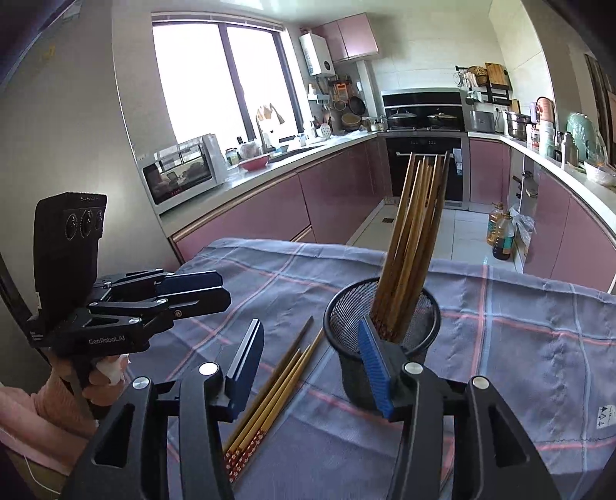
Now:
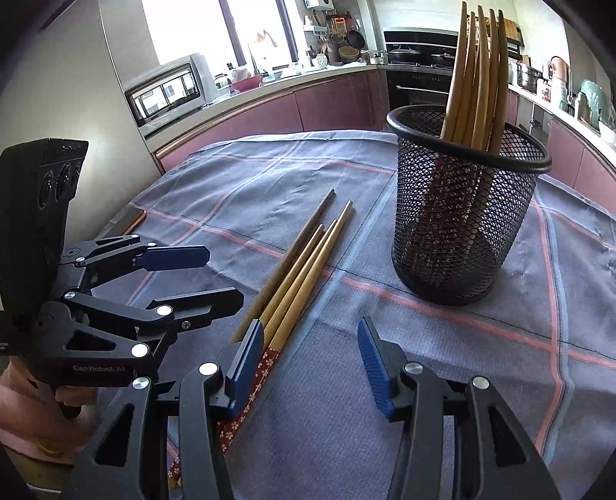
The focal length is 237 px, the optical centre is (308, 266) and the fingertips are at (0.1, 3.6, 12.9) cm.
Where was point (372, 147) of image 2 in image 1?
[349, 267]
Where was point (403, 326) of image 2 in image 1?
[341, 421]
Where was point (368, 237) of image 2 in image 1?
[329, 359]
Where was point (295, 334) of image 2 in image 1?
[276, 423]
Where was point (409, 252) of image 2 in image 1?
[353, 373]
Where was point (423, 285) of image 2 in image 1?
[359, 398]
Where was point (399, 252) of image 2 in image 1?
[346, 375]
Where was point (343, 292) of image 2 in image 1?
[308, 398]
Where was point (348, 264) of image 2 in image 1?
[313, 380]
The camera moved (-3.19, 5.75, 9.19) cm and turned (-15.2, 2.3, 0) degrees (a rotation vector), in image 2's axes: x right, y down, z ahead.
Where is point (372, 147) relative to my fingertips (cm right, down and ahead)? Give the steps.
Match in image 1: (349, 267)
Lens distortion: too large to triangulate
Estimated depth: about 26.9 cm
Right of the camera: about 8.2 cm
Down from the camera: about -15.3 cm
From the fingertips = (right, down, depth) - fingertips = (8.2, -15.3, 26.9) - (0.1, 3.6, 12.9) = (8.1, -18.9, 14.0) cm
Between the fingers? no
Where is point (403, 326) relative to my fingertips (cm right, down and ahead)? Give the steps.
Match in image 1: (341, 421)
Lens distortion: noticeable, but triangulation still works here
With the camera's turn undone = (341, 421) rotated by (15.2, -2.3, 0) degrees = (328, 342)
Shift in x = 328 - 403 = -75 px
Pixels from centre = 328 - 308 = 20 px
Depth = (focal length * move right - pixels from centre * move ahead) / shift = (237 * (-3.19) - 20 * 9.19) / (-75) = (-756.03 - 183.8) / (-75) = -939.83 / (-75) = 12.5 cm
Right of the camera: about 5.4 cm
Down from the camera: about 3.5 cm
From the fingertips = (right, down, depth) - fingertips = (5.4, 3.5, 12.5) - (0.1, 3.6, 12.9) = (5.3, -0.1, -0.4) cm
Between the fingers? no
